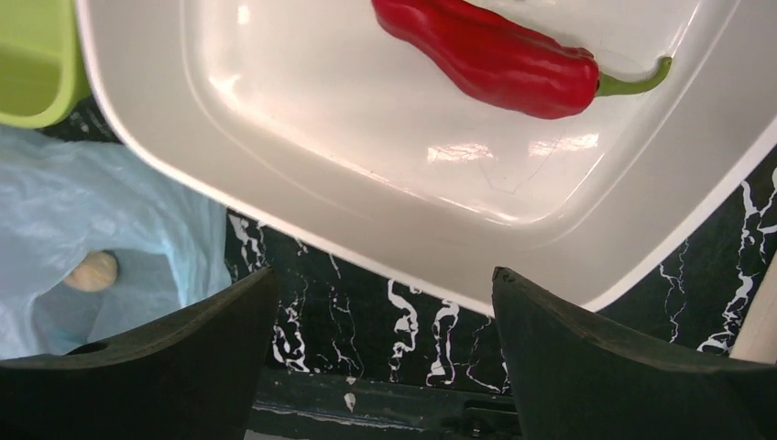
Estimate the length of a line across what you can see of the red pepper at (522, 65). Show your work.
Actual size ≈ 15.5 cm
Endpoints: (381, 26), (627, 94)
Apparent size = √((627 - 381)² + (94 - 26)²) = 255 px
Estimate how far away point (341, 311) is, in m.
0.391
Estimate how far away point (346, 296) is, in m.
0.381
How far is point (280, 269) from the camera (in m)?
0.384
